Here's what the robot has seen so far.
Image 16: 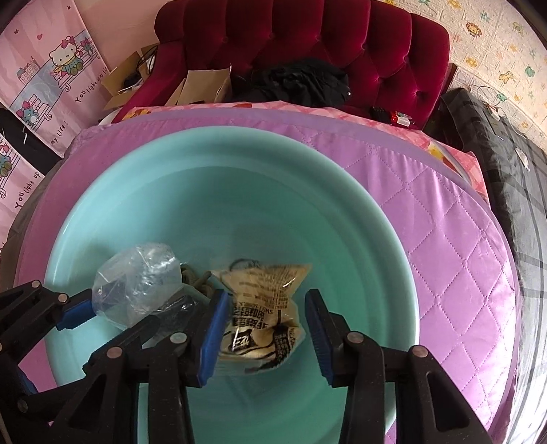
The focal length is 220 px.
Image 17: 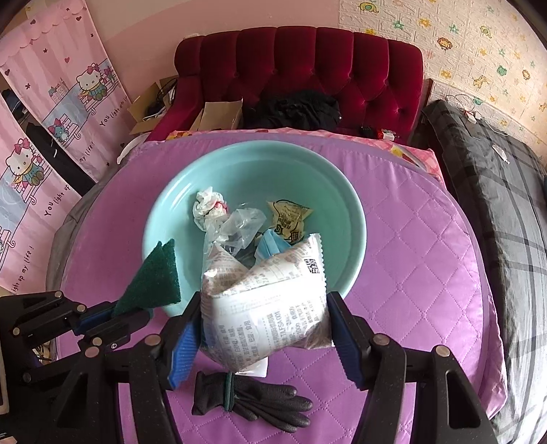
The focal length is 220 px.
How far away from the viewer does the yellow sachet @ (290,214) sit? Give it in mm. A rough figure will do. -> In camera coordinates, the yellow sachet @ (290,214) has a depth of 323 millimeters.
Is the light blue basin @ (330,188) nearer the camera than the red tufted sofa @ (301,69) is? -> Yep
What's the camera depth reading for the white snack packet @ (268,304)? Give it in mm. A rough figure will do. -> From the viewpoint of this photo, the white snack packet @ (268,304) is 87 millimeters away.
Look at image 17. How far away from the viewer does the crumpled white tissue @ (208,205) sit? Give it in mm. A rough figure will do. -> Relative to the camera, the crumpled white tissue @ (208,205) sits at a depth of 315 millimeters.
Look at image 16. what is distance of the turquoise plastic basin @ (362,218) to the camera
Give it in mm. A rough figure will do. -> The estimated depth of the turquoise plastic basin @ (362,218) from the camera is 122 millimeters.
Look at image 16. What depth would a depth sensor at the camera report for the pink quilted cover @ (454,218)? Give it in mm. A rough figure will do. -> The depth of the pink quilted cover @ (454,218) is 206 millimeters.
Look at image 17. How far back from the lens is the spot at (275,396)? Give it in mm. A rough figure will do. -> The spot at (275,396) sits 203 millimeters from the camera.
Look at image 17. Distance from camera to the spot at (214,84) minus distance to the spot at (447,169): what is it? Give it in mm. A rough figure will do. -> The front-to-back separation from the spot at (447,169) back to the spot at (214,84) is 140 millimeters.
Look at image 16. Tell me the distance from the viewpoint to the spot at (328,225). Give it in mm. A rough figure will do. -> The camera is separated from the spot at (328,225) by 142 millimeters.
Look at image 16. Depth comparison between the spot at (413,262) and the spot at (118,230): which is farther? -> Out of the spot at (413,262) and the spot at (118,230), the one further from the camera is the spot at (413,262).
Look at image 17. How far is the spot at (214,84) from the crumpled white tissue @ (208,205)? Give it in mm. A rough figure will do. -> Between the spot at (214,84) and the crumpled white tissue @ (208,205), the distance is 955 millimeters.
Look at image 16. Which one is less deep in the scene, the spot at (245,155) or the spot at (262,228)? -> Comparing the spot at (245,155) and the spot at (262,228), the smaller distance from the camera belongs to the spot at (245,155).
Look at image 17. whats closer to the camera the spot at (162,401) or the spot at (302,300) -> When the spot at (162,401) and the spot at (302,300) are compared by distance to the camera, the closer is the spot at (162,401).
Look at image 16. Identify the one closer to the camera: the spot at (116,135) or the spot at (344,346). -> Between the spot at (116,135) and the spot at (344,346), the one more in the foreground is the spot at (344,346).
